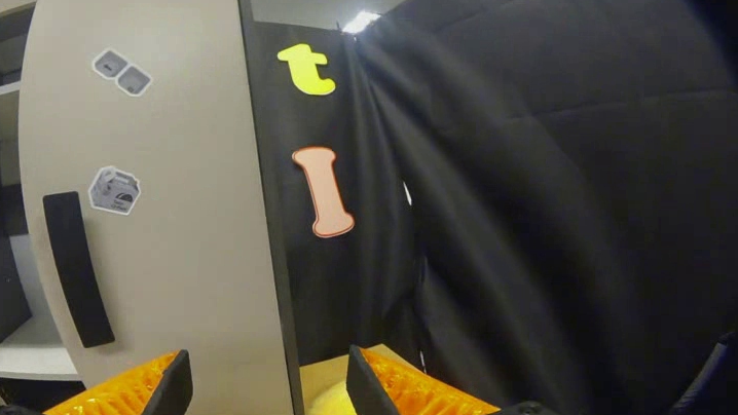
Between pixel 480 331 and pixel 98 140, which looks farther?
pixel 480 331

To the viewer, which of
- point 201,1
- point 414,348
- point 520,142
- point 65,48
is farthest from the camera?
point 414,348

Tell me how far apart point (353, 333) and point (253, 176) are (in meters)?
0.845

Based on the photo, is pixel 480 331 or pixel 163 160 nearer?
pixel 163 160

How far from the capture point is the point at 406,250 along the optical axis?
1.101m

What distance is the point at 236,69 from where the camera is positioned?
308 millimetres

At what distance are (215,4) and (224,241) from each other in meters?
0.318

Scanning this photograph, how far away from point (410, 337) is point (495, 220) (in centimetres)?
55.5

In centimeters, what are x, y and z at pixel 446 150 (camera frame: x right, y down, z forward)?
(25.0, -19.7, 99.2)

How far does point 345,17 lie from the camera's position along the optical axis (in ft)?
4.237

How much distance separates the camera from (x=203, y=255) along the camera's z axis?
0.283m

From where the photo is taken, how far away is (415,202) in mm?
1111

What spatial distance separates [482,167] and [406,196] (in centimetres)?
31.8

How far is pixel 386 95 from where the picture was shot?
3.749 ft

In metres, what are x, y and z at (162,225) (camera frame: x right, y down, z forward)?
(-0.184, 0.018, 0.252)

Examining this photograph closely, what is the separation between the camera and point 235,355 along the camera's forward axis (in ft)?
1.017

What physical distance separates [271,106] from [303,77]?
20.8 centimetres

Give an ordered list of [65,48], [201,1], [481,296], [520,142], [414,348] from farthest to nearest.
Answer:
[414,348]
[481,296]
[520,142]
[201,1]
[65,48]

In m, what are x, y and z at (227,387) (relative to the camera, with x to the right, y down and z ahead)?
(-0.147, 0.242, 0.300)

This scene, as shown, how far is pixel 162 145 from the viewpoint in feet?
0.820

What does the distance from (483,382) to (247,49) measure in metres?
1.129

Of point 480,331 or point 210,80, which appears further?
point 480,331

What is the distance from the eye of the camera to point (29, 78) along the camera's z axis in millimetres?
140
